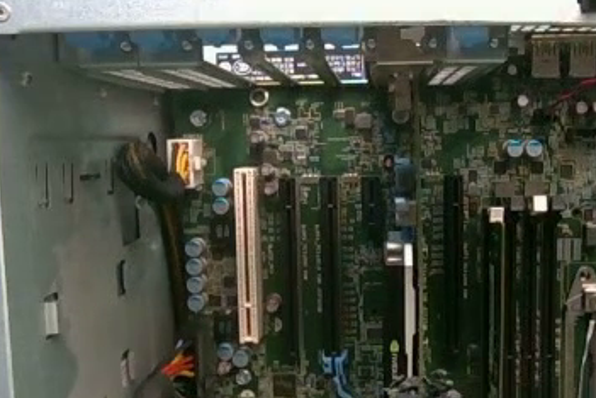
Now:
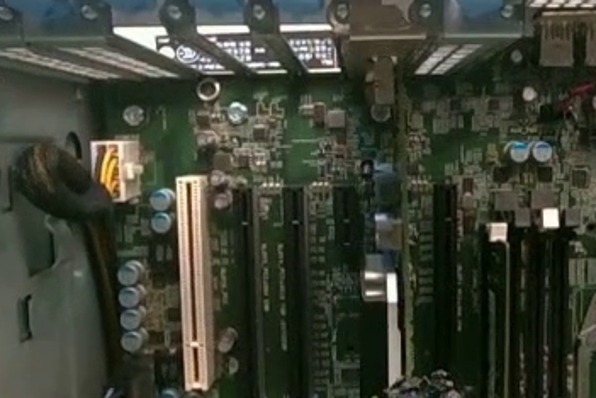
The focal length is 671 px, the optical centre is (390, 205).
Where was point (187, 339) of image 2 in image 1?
[242, 300]
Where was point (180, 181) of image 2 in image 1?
[237, 172]
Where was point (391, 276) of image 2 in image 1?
[408, 246]
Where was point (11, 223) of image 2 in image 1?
[112, 203]
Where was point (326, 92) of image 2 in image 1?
[356, 99]
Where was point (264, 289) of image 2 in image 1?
[303, 262]
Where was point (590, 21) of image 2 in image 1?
[572, 41]
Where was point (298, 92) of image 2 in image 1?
[332, 99]
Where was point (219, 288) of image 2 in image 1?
[267, 260]
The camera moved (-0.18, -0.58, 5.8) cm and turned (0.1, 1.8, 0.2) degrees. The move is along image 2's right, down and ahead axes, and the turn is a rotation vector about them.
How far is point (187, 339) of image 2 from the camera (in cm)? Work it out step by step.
Same point in image 1: (242, 300)
Lens distortion: small
Corrected for the turn = (242, 300) rotated by (-0.1, -1.8, -0.2) degrees = (220, 302)
Shift in y = 302 − 339 = -37 px
Pixels from centre = 302 − 205 = 97 px
Depth = (focal length × move down − pixels from centre × move ahead) ÷ shift = (671 × (-0.58) − 97 × 5.8) ÷ (-37) = (-389.18 − 562.6) ÷ (-37) = -951.78 ÷ (-37) = 25.7 cm
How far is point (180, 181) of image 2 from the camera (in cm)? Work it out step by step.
Same point in image 1: (237, 172)
Lens distortion: small
Corrected for the turn = (237, 172) rotated by (-0.1, -1.8, -0.2) degrees = (215, 173)
Shift in x = 215 − 180 = 35 px
Pixels from centre = 215 − 390 = -175 px
Depth = (focal length × move right − pixels from centre × move ahead) ÷ shift = (671 × (-0.18) − (-175) × 5.8) ÷ 35 = (-120.78 − (-1015)) ÷ 35 = 894.22 ÷ 35 = 25.5 cm
